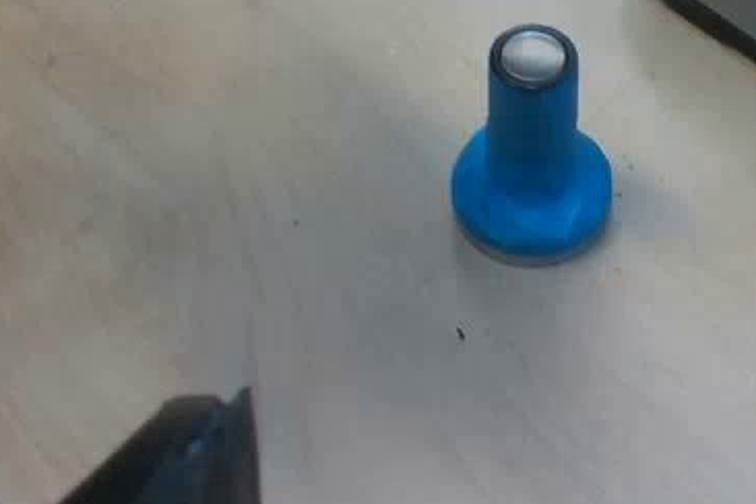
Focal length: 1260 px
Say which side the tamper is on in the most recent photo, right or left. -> right
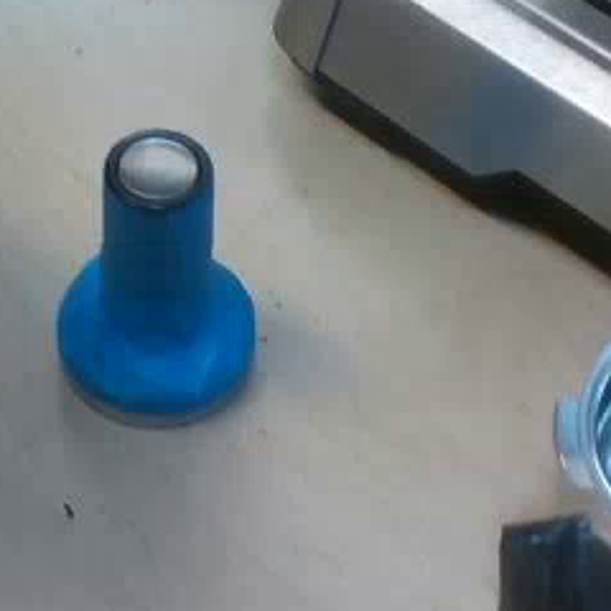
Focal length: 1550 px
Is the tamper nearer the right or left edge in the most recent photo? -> left
